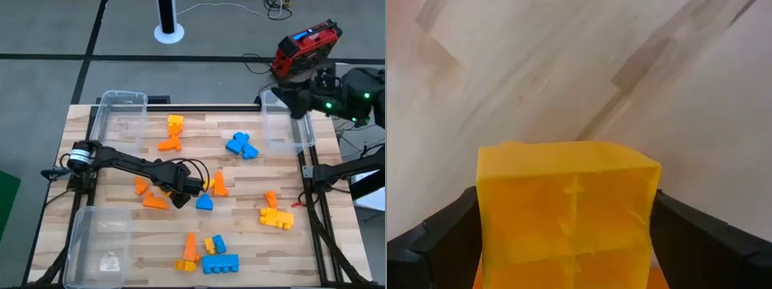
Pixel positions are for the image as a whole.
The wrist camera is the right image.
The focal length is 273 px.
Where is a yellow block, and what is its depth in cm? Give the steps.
Pixel: (565, 219)
Endpoints: (481, 221), (649, 221)
Span in the image = 649 − 481 = 168 px
Actual span ≈ 6.1 cm
Depth = focal length × actual span ÷ span in the image = 273 × 6.1 ÷ 168 = 9.9 cm
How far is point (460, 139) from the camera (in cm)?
16.7
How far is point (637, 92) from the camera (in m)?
0.134
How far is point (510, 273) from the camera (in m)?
0.095
